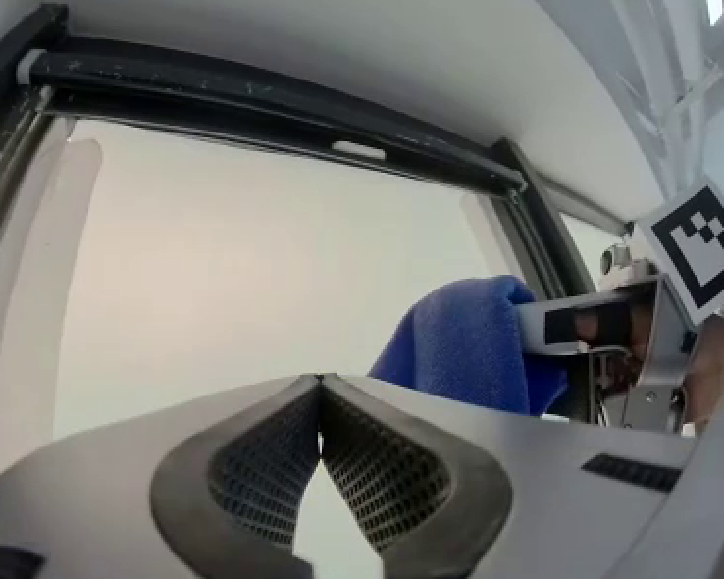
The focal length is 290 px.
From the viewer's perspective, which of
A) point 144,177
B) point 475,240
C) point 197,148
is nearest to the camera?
point 144,177

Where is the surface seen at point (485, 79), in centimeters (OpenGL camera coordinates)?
(25.2, 38.8, -46.5)

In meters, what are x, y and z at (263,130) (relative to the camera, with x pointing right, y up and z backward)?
(-0.115, 0.188, -0.304)

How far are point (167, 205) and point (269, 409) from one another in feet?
1.01

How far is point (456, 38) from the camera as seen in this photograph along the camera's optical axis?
372 mm

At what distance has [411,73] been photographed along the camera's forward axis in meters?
0.43

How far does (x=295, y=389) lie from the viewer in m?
0.10

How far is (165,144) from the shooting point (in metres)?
0.30

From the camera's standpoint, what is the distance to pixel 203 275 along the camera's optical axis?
28.5 cm

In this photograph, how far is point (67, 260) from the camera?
20.8 centimetres

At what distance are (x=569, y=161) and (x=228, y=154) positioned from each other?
0.99 m

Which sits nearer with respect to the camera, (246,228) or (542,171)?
(246,228)

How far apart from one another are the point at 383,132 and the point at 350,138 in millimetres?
56

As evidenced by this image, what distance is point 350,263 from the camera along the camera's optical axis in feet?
1.30

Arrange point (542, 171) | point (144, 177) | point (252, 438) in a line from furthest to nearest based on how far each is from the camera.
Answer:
point (542, 171), point (144, 177), point (252, 438)

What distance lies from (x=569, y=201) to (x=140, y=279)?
1.26m

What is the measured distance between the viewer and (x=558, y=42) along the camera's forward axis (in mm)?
391

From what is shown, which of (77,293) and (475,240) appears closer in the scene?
(77,293)

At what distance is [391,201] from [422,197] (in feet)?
0.30

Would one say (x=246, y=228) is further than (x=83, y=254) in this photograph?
Yes

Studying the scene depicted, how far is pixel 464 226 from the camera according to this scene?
0.58 meters

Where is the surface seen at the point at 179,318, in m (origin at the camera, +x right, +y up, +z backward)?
(-0.176, -0.035, -0.259)

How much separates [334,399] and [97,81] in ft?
1.21
